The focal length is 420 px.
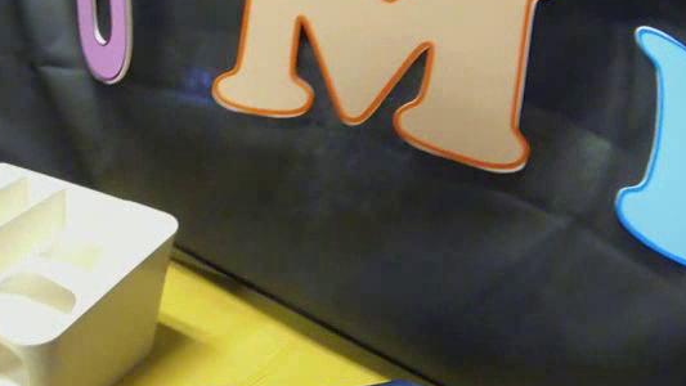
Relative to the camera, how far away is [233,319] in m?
0.546

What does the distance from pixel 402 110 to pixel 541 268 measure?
23.8cm

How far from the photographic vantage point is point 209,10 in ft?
1.486

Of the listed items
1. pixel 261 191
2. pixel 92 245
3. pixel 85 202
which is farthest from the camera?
pixel 261 191

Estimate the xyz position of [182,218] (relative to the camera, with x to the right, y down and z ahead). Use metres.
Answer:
(-0.242, 0.040, 0.586)

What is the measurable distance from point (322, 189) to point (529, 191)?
239 mm

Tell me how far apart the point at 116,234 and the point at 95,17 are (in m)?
0.434

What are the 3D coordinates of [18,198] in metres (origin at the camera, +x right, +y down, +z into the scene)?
(-0.419, -0.011, 0.419)

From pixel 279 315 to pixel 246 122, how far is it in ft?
1.073

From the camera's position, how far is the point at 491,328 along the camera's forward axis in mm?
456

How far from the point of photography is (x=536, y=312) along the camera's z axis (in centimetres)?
42.9

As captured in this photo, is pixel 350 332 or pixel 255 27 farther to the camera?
pixel 350 332

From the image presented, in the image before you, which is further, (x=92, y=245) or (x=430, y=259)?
(x=430, y=259)

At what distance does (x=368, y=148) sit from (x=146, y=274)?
27.7 cm

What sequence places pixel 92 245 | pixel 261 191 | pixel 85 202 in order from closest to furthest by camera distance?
pixel 92 245, pixel 85 202, pixel 261 191

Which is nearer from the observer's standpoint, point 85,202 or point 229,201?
point 85,202

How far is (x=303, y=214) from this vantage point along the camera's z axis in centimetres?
51.0

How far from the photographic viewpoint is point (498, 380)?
468mm

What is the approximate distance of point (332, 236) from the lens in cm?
50.5

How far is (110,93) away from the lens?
556 millimetres

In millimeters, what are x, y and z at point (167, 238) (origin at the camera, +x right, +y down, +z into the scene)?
(-175, 50, 383)

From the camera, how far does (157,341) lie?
437 millimetres

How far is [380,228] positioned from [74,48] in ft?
1.984
